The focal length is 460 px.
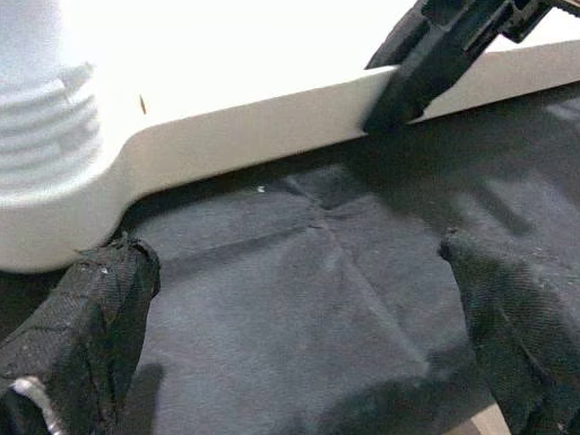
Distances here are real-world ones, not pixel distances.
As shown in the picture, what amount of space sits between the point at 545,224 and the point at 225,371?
0.525ft

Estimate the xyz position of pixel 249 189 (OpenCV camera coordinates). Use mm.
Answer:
(-16, -11, 183)

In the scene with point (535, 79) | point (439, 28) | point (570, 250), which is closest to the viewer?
point (439, 28)

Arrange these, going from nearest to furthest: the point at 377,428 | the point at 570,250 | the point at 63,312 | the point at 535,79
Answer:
the point at 63,312 < the point at 377,428 < the point at 570,250 < the point at 535,79

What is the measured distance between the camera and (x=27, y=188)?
0.12 m

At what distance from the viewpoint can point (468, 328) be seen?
93mm

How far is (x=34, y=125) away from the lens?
0.346ft

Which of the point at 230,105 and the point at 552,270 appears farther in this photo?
the point at 230,105

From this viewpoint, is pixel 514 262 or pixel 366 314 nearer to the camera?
pixel 514 262

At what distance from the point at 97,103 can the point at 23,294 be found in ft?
0.21

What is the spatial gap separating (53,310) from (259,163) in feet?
0.43

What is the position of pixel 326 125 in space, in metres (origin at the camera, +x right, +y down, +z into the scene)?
(0.015, -0.037, 0.188)

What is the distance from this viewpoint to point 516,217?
8.26 inches

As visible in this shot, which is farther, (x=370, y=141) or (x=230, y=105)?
(x=370, y=141)

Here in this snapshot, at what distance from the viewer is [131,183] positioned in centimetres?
15.1

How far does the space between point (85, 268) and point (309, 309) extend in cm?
8.8

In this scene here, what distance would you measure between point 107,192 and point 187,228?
0.04 metres

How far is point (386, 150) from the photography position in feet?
0.71

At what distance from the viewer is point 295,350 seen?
143 millimetres

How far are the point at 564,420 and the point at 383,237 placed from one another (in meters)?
0.12

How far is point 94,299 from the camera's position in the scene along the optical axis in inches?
2.81

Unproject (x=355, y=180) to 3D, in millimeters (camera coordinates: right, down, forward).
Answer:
(28, -16, 200)

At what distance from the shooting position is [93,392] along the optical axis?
7.0cm
